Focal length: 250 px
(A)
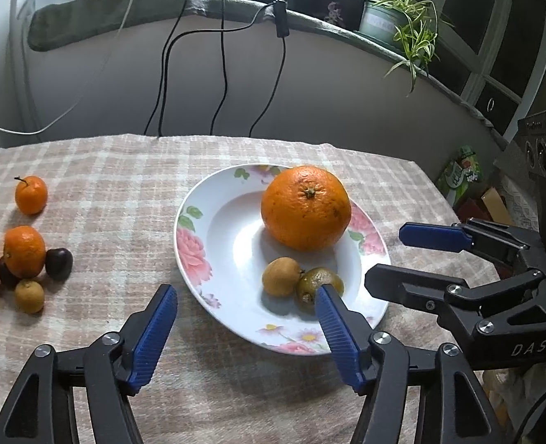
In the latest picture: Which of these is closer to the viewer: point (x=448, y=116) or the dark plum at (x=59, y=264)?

the dark plum at (x=59, y=264)

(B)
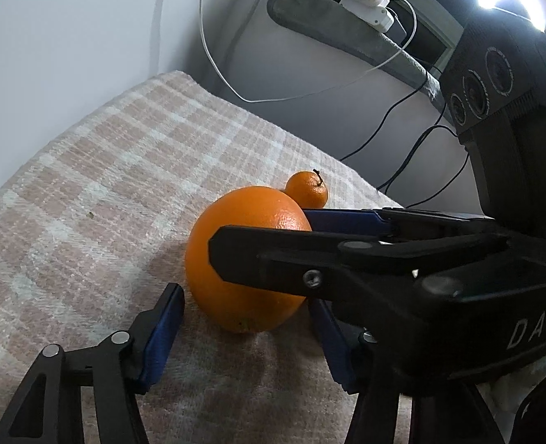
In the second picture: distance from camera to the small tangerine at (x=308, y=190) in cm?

19.6 cm

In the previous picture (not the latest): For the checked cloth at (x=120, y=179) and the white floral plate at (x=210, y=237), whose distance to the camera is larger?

the checked cloth

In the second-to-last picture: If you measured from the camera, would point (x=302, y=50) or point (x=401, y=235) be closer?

point (x=401, y=235)

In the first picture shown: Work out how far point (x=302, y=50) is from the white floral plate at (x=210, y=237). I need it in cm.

37.9 cm

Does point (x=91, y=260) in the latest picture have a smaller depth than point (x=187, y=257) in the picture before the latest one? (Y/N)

Y

